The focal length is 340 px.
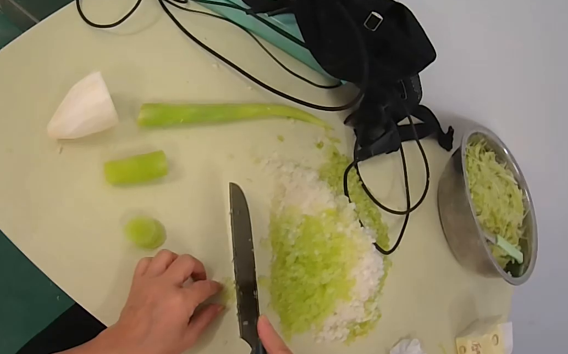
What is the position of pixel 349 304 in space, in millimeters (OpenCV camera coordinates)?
(81, 145, 369)

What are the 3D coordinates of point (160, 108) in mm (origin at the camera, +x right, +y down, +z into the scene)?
(-139, -79, 363)

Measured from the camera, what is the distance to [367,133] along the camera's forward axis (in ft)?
1.633

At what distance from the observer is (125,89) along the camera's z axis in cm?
38.1

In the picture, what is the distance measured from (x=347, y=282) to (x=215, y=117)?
251 mm

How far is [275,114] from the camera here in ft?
1.512

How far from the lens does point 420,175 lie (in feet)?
1.800

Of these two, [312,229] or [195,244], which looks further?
[312,229]

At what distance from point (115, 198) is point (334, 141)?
0.316m

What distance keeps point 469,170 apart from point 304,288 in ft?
1.261

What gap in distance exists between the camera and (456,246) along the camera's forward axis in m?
0.496

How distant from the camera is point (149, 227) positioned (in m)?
0.317

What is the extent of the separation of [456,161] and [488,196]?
0.289ft

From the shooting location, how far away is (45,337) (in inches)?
15.52

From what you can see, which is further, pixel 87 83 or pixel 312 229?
pixel 312 229

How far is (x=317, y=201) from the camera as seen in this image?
0.393 m

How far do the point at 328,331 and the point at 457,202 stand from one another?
284 mm

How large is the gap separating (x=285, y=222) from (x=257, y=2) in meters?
0.335

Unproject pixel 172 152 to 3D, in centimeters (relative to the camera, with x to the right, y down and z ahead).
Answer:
(-12.9, -2.8, 38.1)

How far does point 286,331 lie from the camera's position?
351 millimetres
